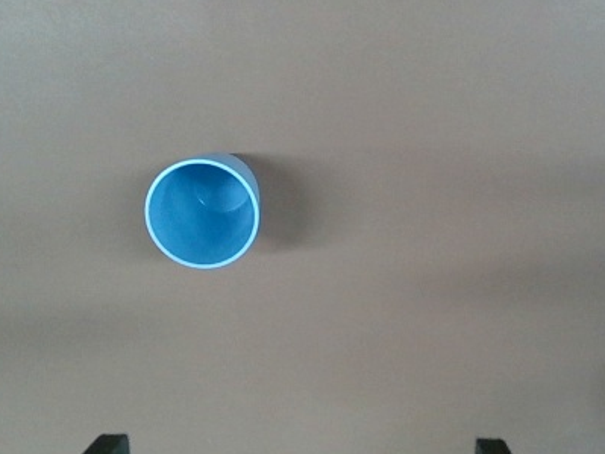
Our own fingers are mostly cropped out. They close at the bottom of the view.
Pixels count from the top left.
The range from the camera to the light blue cup seen at (202, 210) is 49 centimetres.
In the wrist camera image, pointing straight at the light blue cup seen at (202, 210) requires the gripper to move up.
For alignment with the light blue cup seen at (202, 210), the direction of travel is left.
